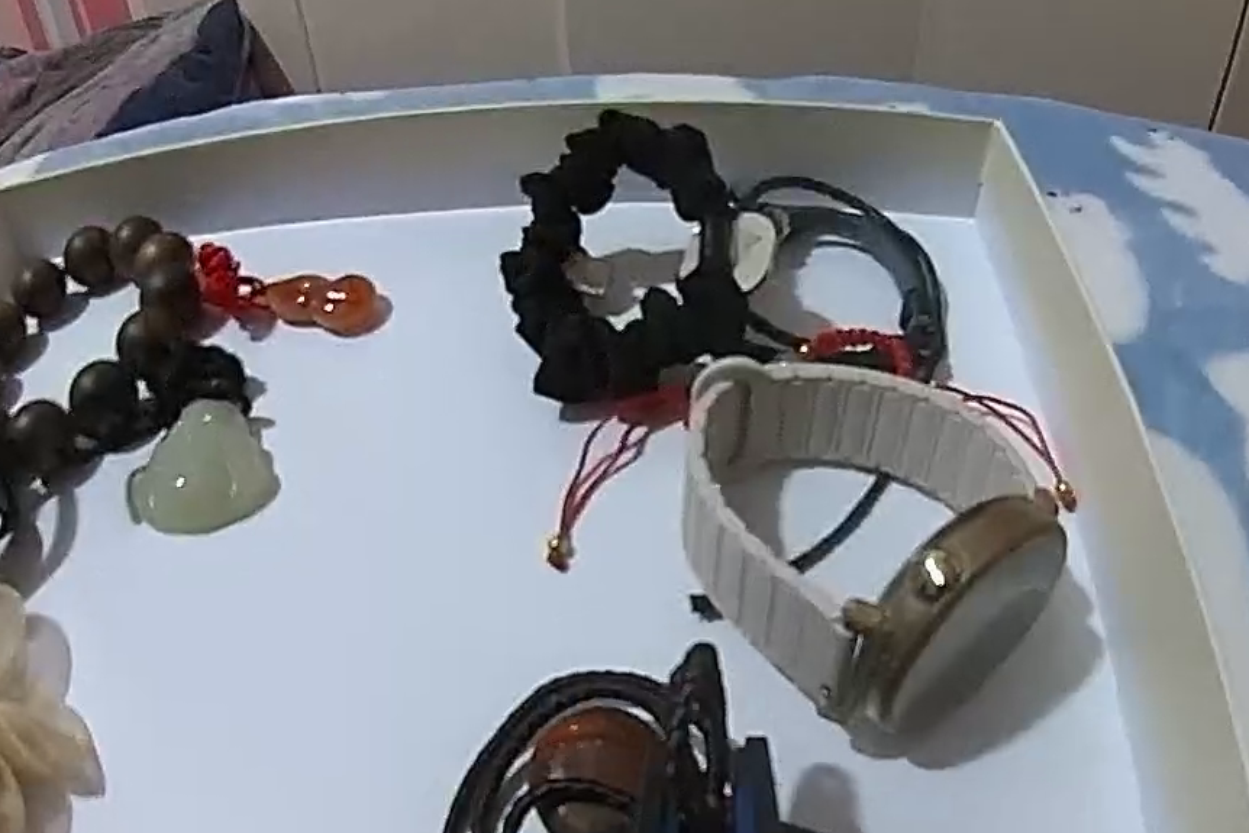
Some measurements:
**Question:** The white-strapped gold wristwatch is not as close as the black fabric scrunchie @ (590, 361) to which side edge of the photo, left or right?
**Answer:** Left

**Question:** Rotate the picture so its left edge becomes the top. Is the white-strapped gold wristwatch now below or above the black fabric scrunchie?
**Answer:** Below

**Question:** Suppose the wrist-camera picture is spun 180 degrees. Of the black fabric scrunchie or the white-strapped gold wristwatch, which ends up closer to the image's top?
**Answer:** The white-strapped gold wristwatch

